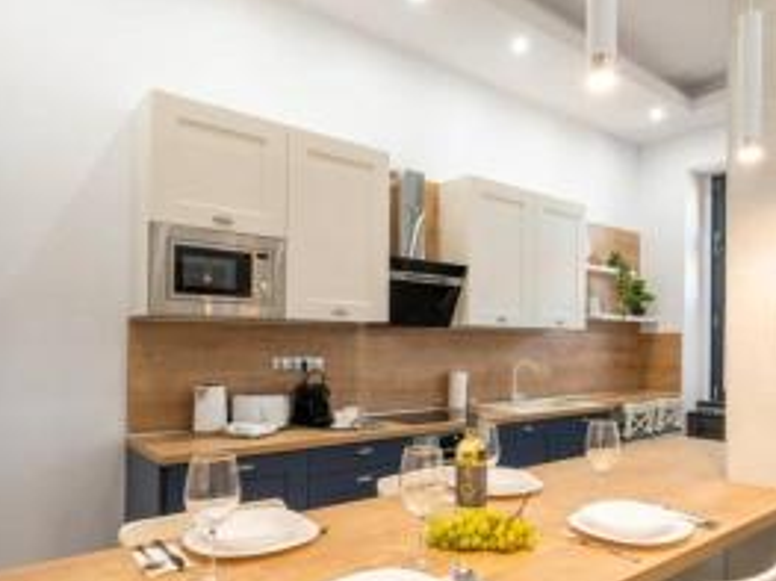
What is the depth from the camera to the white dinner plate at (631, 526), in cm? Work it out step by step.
Edges: (568, 517), (697, 529)
Actual size across the line of sight ≈ 29.9 cm
Size in the image = √((697 - 568)² + (529 - 517)²) = 130 px
Focal length ≈ 640 px
Depth = focal length · actual size / size in the image = 640 · 29.9 / 130 = 147.2 cm
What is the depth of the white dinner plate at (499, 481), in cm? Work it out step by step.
Edges: (444, 481), (544, 483)
Actual size across the line of sight ≈ 27.9 cm
Size in the image = √((544 - 444)² + (483 - 481)²) = 100 px
Depth = focal length · actual size / size in the image = 640 · 27.9 / 100 = 178.6 cm
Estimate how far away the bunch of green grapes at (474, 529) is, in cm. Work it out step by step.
Edges: (426, 529), (534, 531)
Actual size across the line of sight ≈ 22.8 cm
Size in the image = √((534 - 426)² + (531 - 529)²) = 108 px
Depth = focal length · actual size / size in the image = 640 · 22.8 / 108 = 135.1 cm
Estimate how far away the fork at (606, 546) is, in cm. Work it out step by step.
Edges: (573, 538), (643, 558)
Actual size across the line of sight ≈ 15.6 cm
Size in the image = √((643 - 573)² + (558 - 538)²) = 73 px
Depth = focal length · actual size / size in the image = 640 · 15.6 / 73 = 136.8 cm
